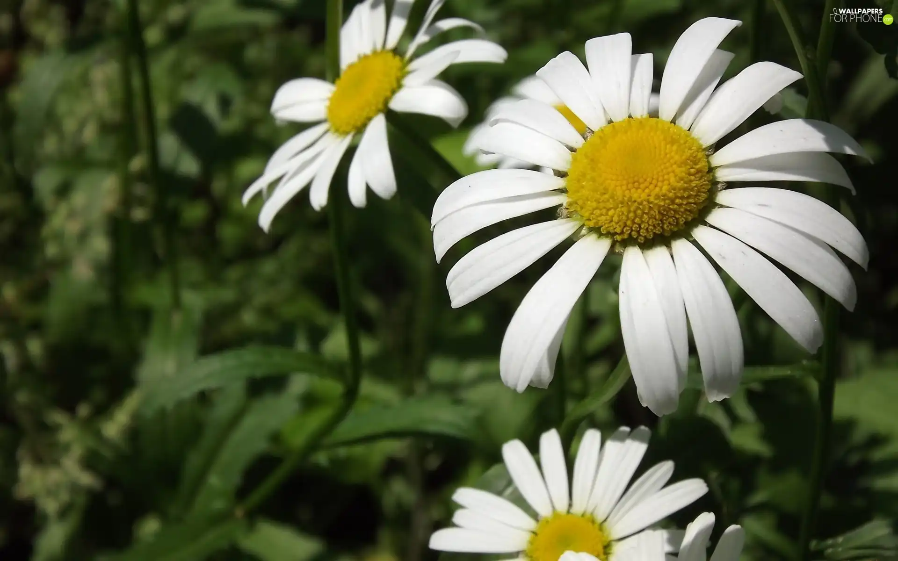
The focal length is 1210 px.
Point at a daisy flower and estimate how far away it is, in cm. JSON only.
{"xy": [655, 212], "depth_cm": 14.2}
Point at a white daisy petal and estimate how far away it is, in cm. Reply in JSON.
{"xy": [647, 336], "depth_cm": 13.4}
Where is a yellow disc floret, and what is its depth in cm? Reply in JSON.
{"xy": [638, 179], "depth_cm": 14.4}
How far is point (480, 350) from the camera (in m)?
0.252
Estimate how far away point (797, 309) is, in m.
0.132
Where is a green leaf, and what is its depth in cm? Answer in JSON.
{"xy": [233, 371], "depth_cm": 18.9}
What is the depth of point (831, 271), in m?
0.133
